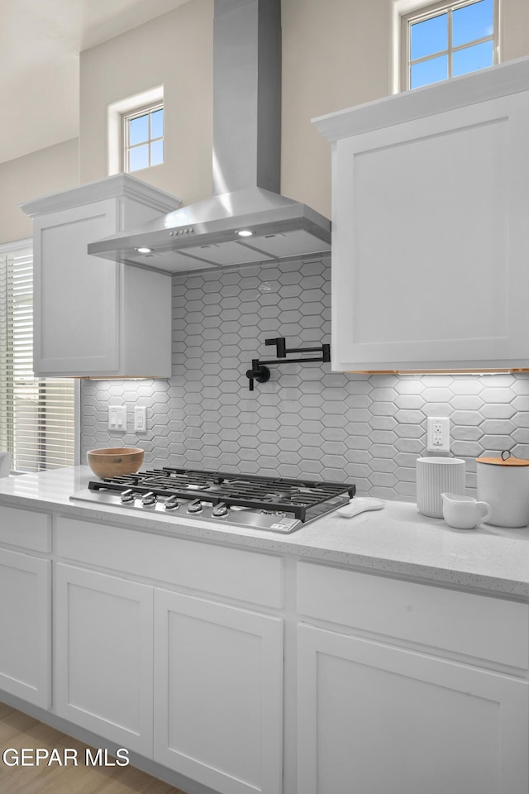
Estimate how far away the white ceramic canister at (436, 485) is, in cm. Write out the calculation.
Edge pixels: (439, 456), (439, 518)
True size ~ 20.3 cm
Apparent size = 518 - 456 = 62 px
Focal length ~ 540 px
Depth = focal length * true size / apparent size = 540 * 20.3 / 62 = 176.8 cm
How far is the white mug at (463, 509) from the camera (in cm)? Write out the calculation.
Edge pixels: (442, 507), (490, 516)
True size ~ 14.6 cm
Apparent size = sqrt((490 - 442)**2 + (516 - 507)**2) = 49 px
Depth = focal length * true size / apparent size = 540 * 14.6 / 49 = 160.9 cm
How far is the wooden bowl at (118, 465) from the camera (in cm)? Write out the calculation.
Edge pixels: (88, 464), (143, 458)
True size ~ 24.5 cm
Apparent size = sqrt((143 - 88)**2 + (464 - 458)**2) = 55 px
Depth = focal length * true size / apparent size = 540 * 24.5 / 55 = 240.5 cm
